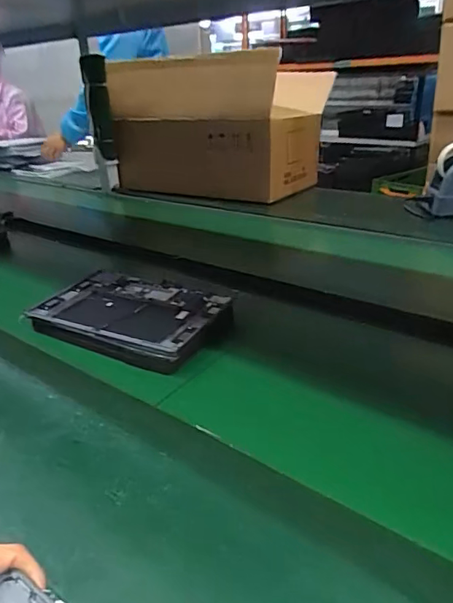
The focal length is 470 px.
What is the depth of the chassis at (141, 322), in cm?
65.8
